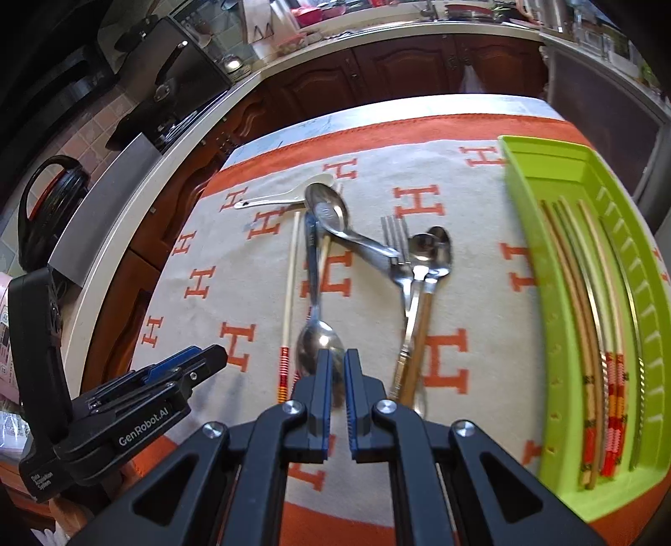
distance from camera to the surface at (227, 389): 0.202 m
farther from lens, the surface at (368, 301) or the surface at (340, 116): the surface at (340, 116)
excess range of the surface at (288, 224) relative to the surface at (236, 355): 0.058 m
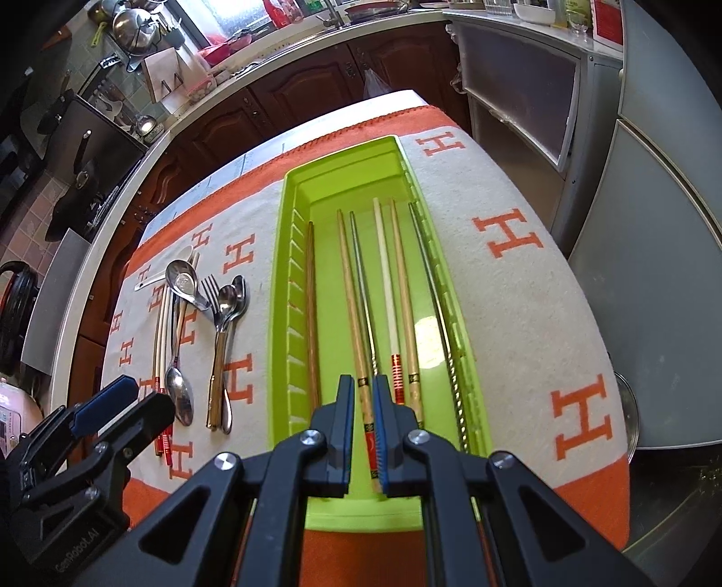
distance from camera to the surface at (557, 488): 0.111 m
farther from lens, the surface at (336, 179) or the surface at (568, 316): the surface at (336, 179)
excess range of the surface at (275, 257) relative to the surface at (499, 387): 0.044 m
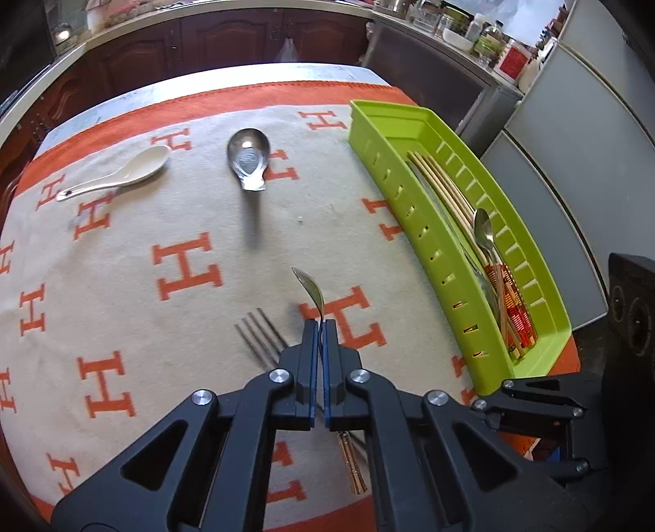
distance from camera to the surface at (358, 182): 0.223 m
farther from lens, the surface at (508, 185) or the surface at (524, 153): the surface at (508, 185)
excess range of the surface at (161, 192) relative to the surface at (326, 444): 0.059 m
